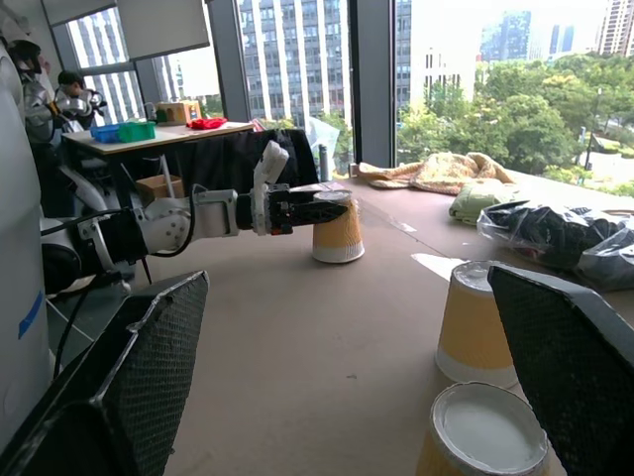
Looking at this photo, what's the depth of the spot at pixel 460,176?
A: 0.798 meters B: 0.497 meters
A: 0.798 meters
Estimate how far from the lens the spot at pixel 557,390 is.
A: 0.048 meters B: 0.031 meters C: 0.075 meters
C: 0.075 meters
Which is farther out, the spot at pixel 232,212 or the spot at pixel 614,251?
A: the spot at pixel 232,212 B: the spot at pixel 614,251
A: the spot at pixel 232,212
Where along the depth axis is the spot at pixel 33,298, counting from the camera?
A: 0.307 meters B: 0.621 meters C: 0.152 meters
A: 0.307 meters
